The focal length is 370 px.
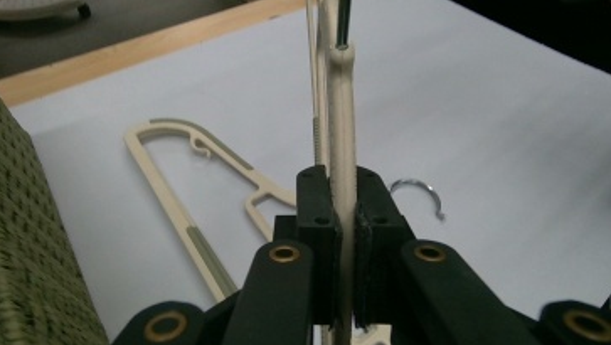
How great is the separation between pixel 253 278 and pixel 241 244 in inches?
9.46

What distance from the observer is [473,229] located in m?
0.32

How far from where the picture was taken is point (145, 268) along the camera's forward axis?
278 mm

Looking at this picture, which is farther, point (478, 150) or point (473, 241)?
point (478, 150)

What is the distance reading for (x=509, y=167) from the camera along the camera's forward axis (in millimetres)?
368

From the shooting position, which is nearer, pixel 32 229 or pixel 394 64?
pixel 32 229

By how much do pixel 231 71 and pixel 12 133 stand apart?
23.5 cm

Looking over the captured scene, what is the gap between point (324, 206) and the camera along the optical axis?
8.3cm

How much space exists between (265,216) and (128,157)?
15.0cm

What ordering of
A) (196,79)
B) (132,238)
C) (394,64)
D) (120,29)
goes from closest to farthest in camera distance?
1. (132,238)
2. (196,79)
3. (394,64)
4. (120,29)

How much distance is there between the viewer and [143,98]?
16.03 inches

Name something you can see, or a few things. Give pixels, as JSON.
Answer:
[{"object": "hanger", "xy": [344, 116]}]

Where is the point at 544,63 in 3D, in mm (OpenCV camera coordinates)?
(319, -146, 493)

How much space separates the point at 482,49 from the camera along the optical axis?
0.51 meters

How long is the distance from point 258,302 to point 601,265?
0.35m

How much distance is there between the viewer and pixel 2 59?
56.19 inches

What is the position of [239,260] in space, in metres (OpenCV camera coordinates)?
(-0.052, 0.069, 0.288)

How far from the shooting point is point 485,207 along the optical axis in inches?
13.20
